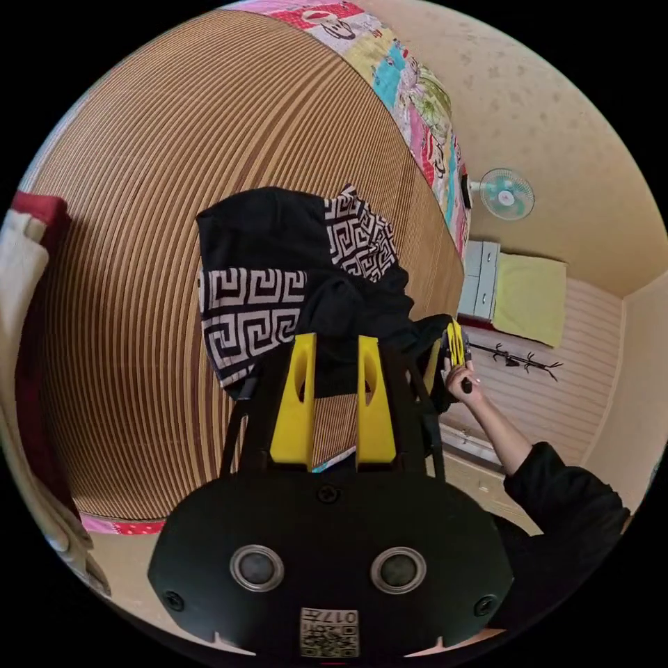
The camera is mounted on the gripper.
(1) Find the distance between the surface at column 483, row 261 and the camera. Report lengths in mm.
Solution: Somewhere near 1549 mm.
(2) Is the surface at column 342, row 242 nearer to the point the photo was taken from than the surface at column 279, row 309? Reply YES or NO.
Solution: NO
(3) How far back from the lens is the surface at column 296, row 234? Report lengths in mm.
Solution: It's about 182 mm away.
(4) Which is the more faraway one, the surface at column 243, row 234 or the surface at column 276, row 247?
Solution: Probably the surface at column 276, row 247.
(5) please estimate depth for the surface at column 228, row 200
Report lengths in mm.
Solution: 126 mm or so.
